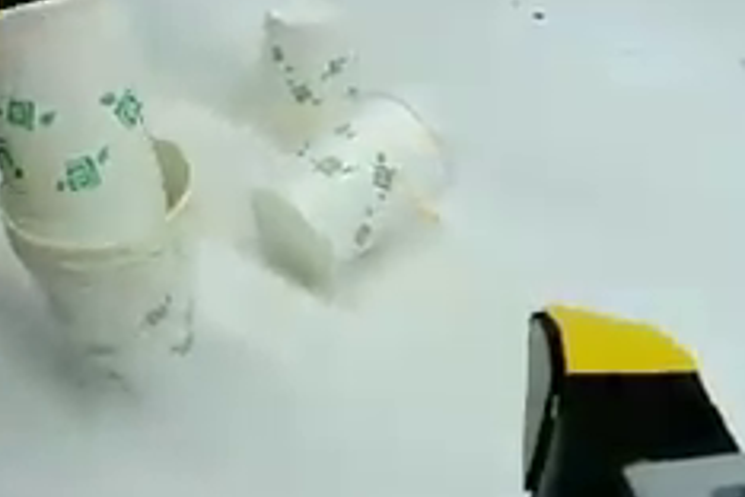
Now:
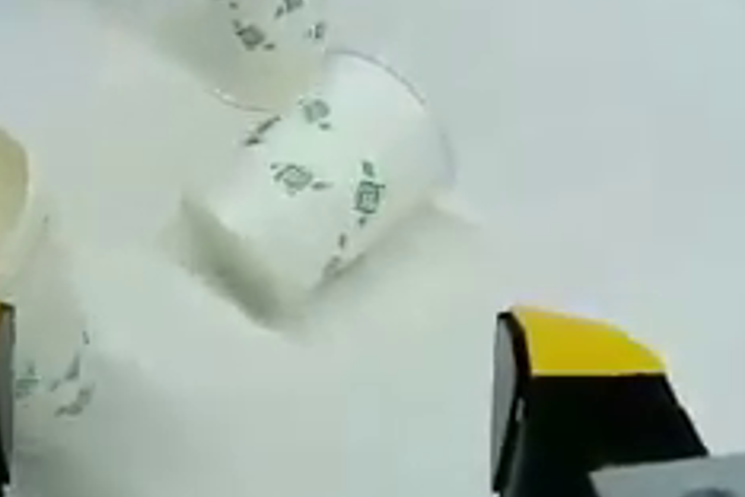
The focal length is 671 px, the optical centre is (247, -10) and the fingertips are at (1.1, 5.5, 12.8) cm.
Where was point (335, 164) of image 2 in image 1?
[357, 156]
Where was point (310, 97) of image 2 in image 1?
[341, 123]
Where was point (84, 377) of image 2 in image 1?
[173, 326]
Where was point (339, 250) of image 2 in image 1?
[367, 219]
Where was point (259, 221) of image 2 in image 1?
[314, 199]
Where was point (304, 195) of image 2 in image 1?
[337, 177]
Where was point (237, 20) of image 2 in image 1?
[291, 80]
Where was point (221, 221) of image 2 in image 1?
[286, 200]
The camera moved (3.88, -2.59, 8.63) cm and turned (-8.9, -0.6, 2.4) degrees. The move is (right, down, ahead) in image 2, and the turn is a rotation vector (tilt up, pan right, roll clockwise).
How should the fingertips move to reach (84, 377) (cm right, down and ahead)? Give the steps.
In image 1: (173, 326)
Lens distortion: too large to triangulate
Depth by eye ~ 18.9 cm
Right of the camera ~ -5.4 cm
Down from the camera ~ 12.7 cm
From the fingertips = (right, down, depth) - fingertips = (-5.4, 12.7, 18.9) - (1.1, 5.5, 12.8) = (-6.5, 7.2, 6.1) cm
Between the fingers? no
